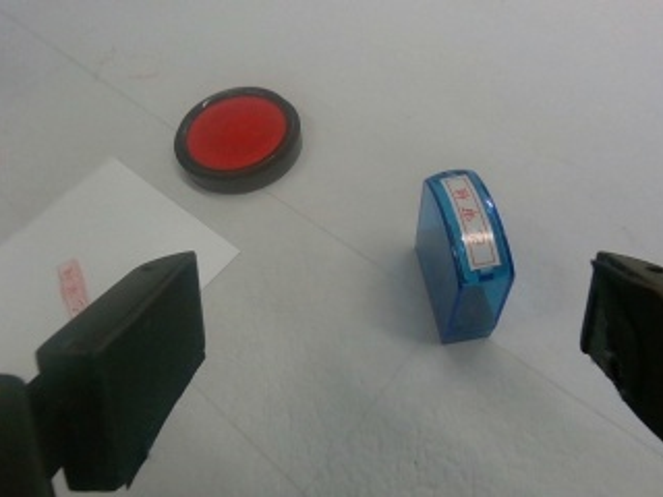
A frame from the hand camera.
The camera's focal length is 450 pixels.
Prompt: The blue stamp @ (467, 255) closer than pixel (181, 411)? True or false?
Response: true

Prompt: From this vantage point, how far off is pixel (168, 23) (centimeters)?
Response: 32.9cm or so.

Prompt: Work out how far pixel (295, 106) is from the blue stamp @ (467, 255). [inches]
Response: About 6.6in apart.

